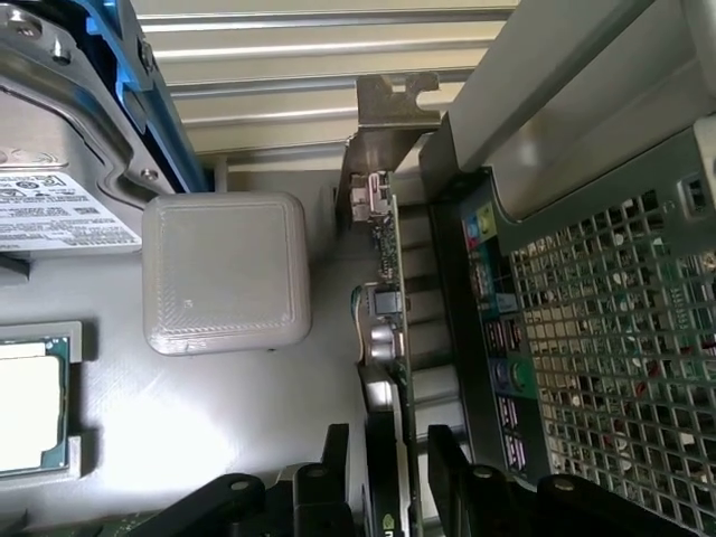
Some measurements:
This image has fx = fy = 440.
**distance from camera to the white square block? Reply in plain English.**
The white square block lies at roughly 7.5 centimetres from the camera.

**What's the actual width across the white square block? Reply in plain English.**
The white square block has a width of 2.8 centimetres.

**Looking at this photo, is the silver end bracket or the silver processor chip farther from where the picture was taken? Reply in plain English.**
Between the silver end bracket and the silver processor chip, the greater distance from the camera belongs to the silver processor chip.

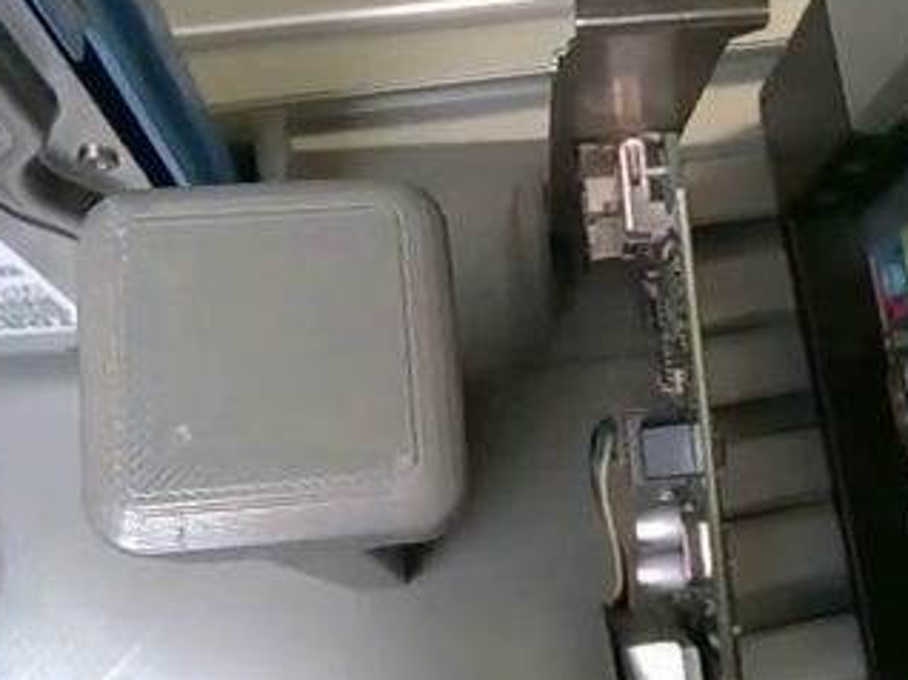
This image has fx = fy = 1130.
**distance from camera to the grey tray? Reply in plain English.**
The grey tray lies at roughly 21.3 centimetres from the camera.

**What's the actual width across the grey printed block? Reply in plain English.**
The grey printed block has a width of 2.8 centimetres.

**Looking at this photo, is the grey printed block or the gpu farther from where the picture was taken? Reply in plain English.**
Between the grey printed block and the gpu, the greater distance from the camera belongs to the gpu.

